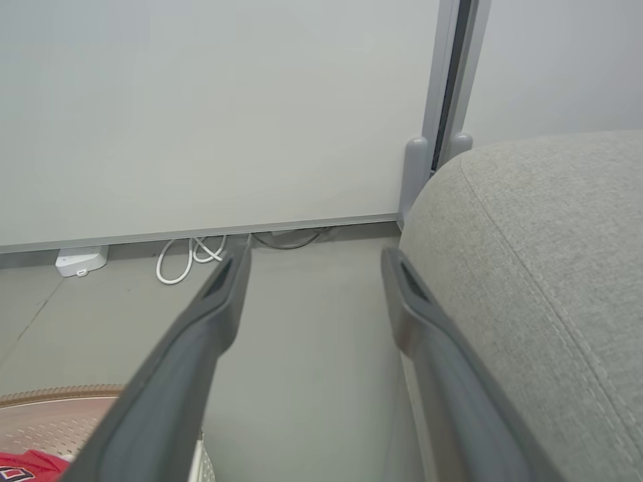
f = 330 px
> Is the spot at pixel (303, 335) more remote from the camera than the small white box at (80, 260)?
no
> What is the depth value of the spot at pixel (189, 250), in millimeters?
723 millimeters
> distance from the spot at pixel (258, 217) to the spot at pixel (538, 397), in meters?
0.558 meters
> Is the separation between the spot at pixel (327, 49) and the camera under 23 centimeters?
no
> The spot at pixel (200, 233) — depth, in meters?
0.665 meters
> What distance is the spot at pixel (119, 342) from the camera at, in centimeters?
55.6 centimeters
